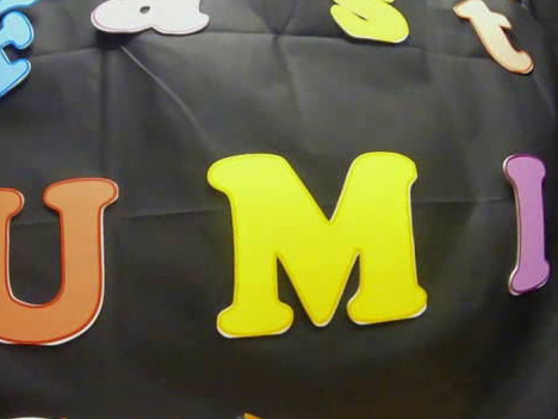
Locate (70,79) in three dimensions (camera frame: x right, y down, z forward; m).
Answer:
(-0.352, -0.286, 0.586)

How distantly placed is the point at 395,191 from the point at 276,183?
202 mm

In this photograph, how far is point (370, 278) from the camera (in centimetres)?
57.7

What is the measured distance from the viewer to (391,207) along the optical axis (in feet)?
1.999

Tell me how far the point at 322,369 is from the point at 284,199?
0.977ft

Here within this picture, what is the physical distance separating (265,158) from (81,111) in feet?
1.063

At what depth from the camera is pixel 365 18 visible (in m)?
0.706

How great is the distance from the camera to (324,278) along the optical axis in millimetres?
561

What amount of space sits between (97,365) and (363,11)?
0.913 meters

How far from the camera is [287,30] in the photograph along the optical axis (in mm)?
670

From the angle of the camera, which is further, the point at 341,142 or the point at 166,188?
the point at 341,142

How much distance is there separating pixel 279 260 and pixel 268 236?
0.138ft

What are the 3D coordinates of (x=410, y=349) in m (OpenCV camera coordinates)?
(0.237, 0.248, 0.583)

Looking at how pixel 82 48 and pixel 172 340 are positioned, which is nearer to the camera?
pixel 172 340

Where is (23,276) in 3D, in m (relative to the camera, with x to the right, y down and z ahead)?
(-0.384, 0.108, 0.475)

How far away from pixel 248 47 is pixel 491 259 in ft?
1.949

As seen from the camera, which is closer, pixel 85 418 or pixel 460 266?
pixel 85 418

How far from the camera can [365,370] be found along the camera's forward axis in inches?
22.00

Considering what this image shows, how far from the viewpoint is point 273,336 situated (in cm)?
53.3

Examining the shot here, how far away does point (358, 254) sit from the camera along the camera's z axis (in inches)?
22.83

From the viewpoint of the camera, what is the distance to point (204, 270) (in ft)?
1.745
